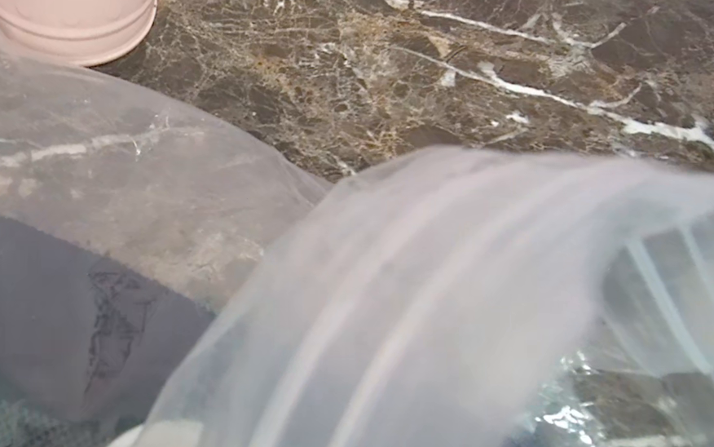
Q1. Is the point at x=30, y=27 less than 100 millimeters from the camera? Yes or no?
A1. no

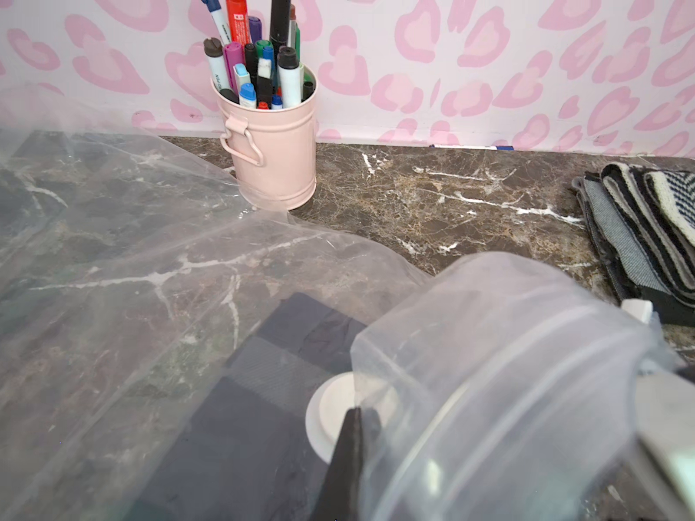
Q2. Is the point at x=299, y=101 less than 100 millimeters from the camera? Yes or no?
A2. no

